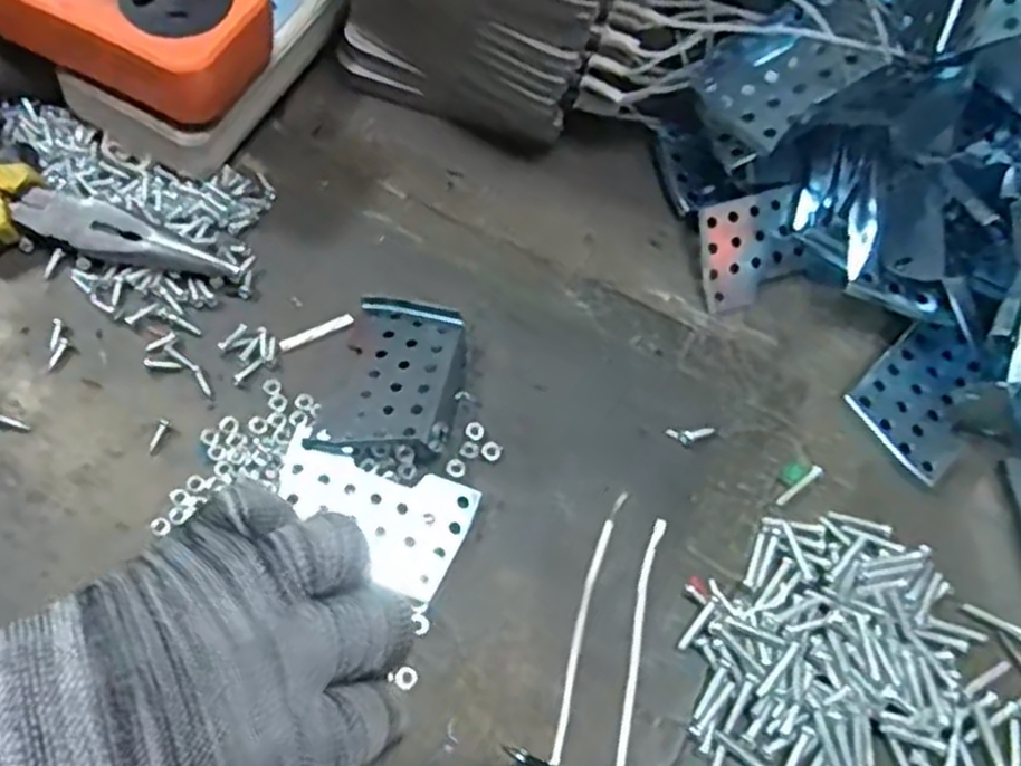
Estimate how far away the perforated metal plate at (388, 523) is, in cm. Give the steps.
Edge pixels: (279, 470), (460, 547)
Actual size ≈ 7.1 cm
Size in the image = √((460 - 279)² + (547 - 470)²) = 197 px
Focal length ≈ 850 px
Distance = focal length × actual size / size in the image = 850 × 7.1 / 197 = 30.6 cm
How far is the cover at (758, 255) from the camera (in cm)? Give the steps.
Edge pixels: (700, 267), (802, 245)
Actual size ≈ 4.4 cm
Size in the image = √((802 - 700)² + (267 - 245)²) = 104 px
Distance = focal length × actual size / size in the image = 850 × 4.4 / 104 = 36.0 cm
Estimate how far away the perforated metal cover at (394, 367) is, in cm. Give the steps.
Edge pixels: (418, 301), (360, 447)
Actual size ≈ 6.0 cm
Size in the image = √((418 - 360)² + (447 - 301)²) = 157 px
Distance = focal length × actual size / size in the image = 850 × 6.0 / 157 = 32.5 cm
